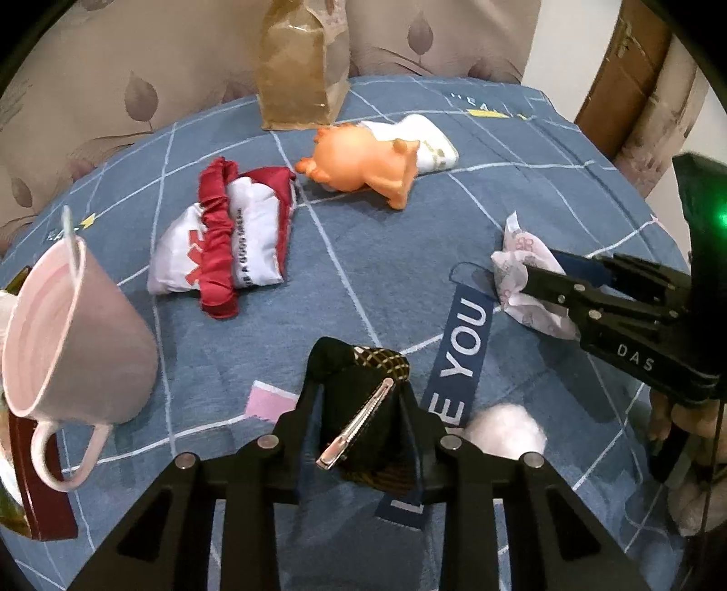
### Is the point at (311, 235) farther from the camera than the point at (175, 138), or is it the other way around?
point at (175, 138)

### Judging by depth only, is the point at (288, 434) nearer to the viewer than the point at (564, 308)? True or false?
True.

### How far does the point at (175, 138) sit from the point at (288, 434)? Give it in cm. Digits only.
36.9

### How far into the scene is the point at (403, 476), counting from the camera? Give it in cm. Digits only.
9.5

